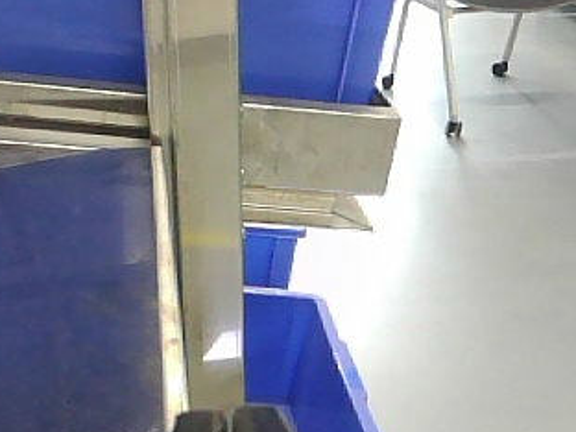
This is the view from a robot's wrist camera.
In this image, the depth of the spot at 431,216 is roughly 236.7 cm.
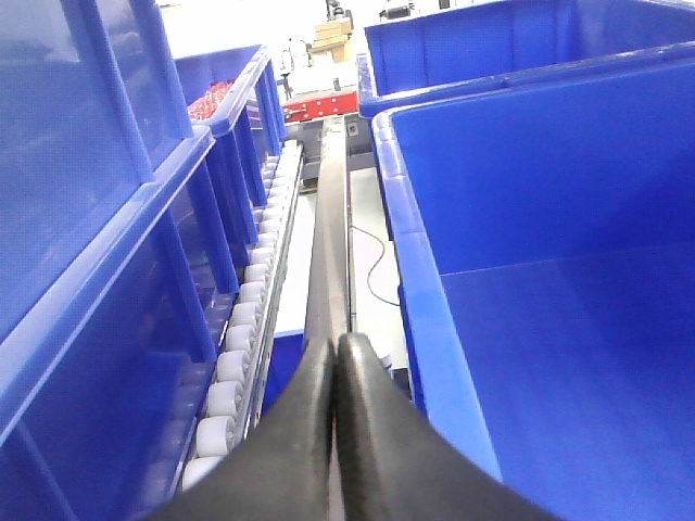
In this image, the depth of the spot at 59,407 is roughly 25.3 cm.
